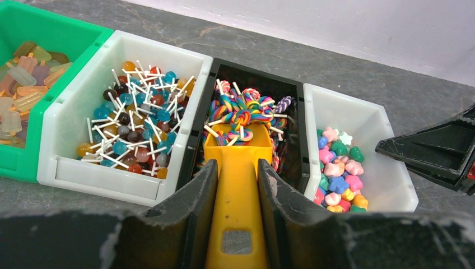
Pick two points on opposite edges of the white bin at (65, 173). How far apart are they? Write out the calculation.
Actual span ≈ 12.1 cm
Edges: (56, 100), (187, 138)
Span in pixels = √((187 − 56)² + (138 − 100)²) = 136 px
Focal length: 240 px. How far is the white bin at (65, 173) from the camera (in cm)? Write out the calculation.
Distance = focal length × actual span ÷ span in pixels = 240 × 12.1 ÷ 136 = 21.4 cm
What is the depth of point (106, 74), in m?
0.272
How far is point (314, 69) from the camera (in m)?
0.488
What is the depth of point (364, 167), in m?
0.312
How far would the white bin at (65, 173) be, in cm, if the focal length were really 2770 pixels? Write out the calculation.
Distance = focal length × actual span ÷ span in pixels = 2770 × 12.1 ÷ 136 = 246.4 cm
